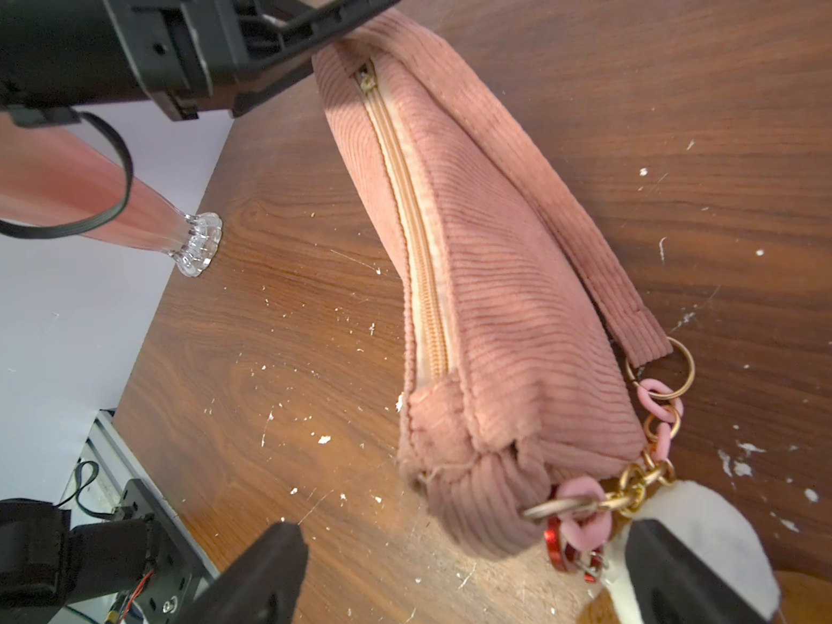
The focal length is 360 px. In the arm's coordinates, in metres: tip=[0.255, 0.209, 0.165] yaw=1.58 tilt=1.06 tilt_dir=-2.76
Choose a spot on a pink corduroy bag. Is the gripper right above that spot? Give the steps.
Pink corduroy bag: at (543, 303)
Going straight down, the gripper lands at: (585, 532)
Gap right in the image ≈ 0.021 m (measured parallel to the ground, though from here the point appears left of the landing spot)
Gap up in the image ≈ 0.076 m
Image right, in the arm's axes = (cos(yaw), sin(yaw)) = (cos(1.58), sin(1.58)) = (-0.009, 1.000)
Image up, in the arm's axes = (-sin(yaw), cos(yaw)) = (-1.000, -0.009)
Move = gap right × image right + gap up × image up = 0.021 × (-0.009, 1.000) + 0.076 × (-1.000, -0.009) = (-0.076, 0.020) m
Goal = tip + move = (0.255, 0.209) + (-0.076, 0.020) = (0.179, 0.229) m
Distance to move = √((-0.076)² + 0.020²) = 0.079 m
Lined up (within 0.02 m)? 0.079 ≥ 0.02, so no
